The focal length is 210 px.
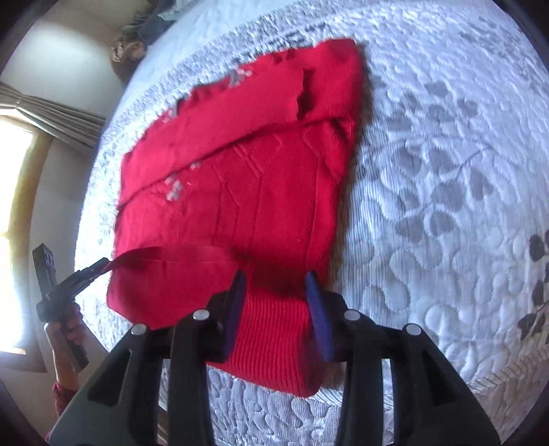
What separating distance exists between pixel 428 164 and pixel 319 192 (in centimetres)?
9.5

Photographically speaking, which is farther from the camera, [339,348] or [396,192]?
[396,192]

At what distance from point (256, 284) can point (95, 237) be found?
1.852ft

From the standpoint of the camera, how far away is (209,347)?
66 millimetres

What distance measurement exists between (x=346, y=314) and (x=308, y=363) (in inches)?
2.96

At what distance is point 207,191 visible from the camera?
0.239 meters

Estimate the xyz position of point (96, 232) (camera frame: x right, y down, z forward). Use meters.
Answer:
(-0.503, 0.018, 0.436)

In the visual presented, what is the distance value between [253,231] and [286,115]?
0.124m

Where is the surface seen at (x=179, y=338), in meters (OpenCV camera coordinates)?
(-0.034, 0.040, 0.062)

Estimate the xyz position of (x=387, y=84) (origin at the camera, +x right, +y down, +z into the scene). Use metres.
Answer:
(0.113, -0.143, 0.155)

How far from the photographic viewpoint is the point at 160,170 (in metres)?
0.303

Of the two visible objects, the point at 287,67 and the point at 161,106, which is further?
the point at 161,106

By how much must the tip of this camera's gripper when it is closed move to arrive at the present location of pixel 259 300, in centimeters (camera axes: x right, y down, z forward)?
(-1.4, 2.3, 3.1)

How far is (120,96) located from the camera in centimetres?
111.4

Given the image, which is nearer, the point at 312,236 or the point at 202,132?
the point at 312,236

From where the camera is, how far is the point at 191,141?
10.95 inches

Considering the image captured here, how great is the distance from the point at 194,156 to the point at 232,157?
0.236 ft

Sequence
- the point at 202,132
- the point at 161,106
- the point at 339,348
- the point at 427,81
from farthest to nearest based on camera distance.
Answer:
the point at 161,106
the point at 202,132
the point at 427,81
the point at 339,348

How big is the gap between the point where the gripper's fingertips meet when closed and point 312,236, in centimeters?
5.3

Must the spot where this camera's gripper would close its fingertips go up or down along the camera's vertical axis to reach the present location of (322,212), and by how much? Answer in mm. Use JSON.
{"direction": "up", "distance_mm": 47}

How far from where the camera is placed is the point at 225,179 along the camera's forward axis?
9.01 inches

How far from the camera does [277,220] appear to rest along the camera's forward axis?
0.184 m

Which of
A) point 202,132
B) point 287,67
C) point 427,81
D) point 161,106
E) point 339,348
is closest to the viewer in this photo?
point 339,348

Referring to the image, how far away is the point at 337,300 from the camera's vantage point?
0.289ft

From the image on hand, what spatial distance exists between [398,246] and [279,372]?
122 millimetres

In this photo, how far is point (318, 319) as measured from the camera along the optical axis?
85mm

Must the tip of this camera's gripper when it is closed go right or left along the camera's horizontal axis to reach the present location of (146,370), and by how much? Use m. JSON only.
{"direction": "left", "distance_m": 0.045}
